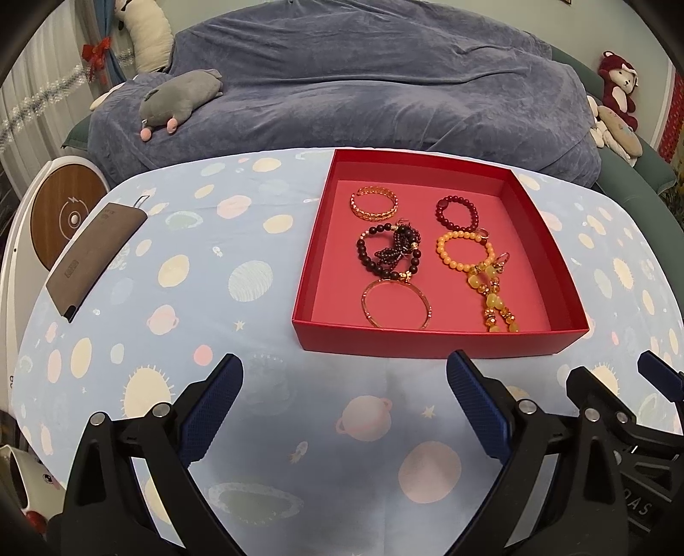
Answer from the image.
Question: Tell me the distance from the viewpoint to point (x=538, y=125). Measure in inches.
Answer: Roughly 27 in.

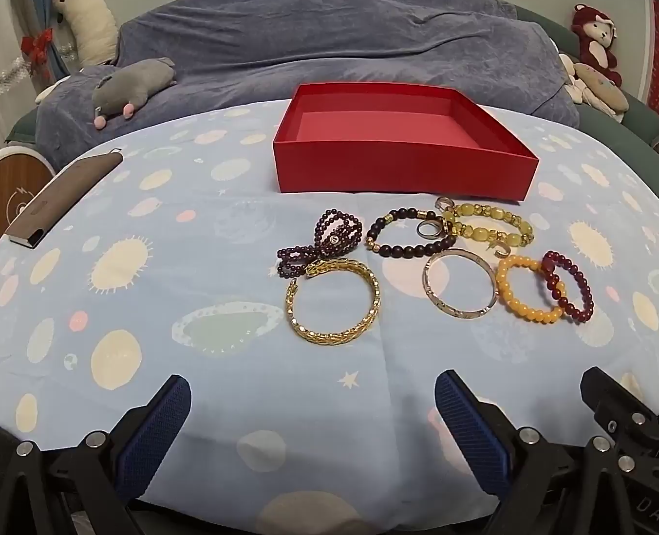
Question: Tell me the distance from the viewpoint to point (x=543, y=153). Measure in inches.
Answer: Roughly 14 in.

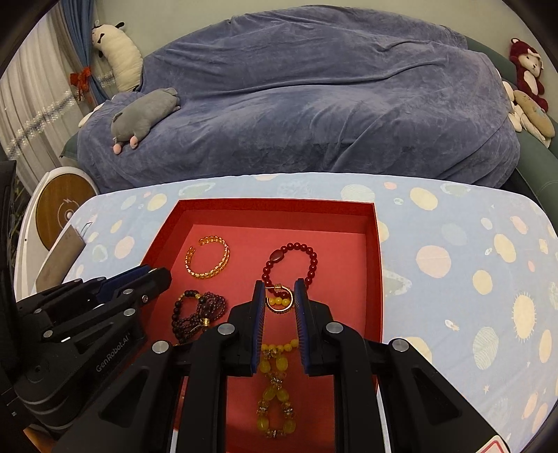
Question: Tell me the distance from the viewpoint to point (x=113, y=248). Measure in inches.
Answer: Roughly 12 in.

